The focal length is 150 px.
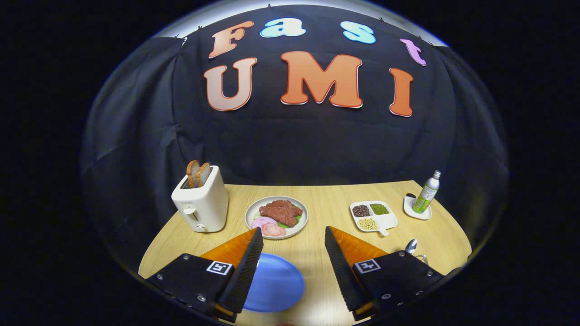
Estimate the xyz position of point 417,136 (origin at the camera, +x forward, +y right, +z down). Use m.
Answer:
(0.572, 0.660, -0.199)

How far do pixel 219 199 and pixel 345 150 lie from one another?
1.902 ft

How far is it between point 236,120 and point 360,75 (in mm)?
616

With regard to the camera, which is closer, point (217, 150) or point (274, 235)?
point (274, 235)

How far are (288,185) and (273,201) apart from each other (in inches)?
11.59

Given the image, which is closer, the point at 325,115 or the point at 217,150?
the point at 325,115

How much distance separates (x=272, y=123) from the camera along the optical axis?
63.1 centimetres

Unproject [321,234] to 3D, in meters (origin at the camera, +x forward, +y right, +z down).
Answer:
(0.389, 0.079, 0.221)

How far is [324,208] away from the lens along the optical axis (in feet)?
1.672

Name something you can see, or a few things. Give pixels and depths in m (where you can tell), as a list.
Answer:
- coaster (409,211): 0.409 m
- wooden table (317,253): 0.322 m
- blue plate (276,283)
- white toaster (201,201): 0.316 m
- wire cutlery holder (422,258)

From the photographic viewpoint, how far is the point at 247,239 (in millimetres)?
114

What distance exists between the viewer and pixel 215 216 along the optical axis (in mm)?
359

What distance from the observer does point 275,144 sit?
0.689 m

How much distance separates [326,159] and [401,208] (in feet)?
1.431

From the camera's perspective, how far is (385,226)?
0.370 meters

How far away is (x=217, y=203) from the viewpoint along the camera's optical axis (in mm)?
388

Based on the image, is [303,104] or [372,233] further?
[303,104]

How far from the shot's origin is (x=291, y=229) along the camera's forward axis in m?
0.409
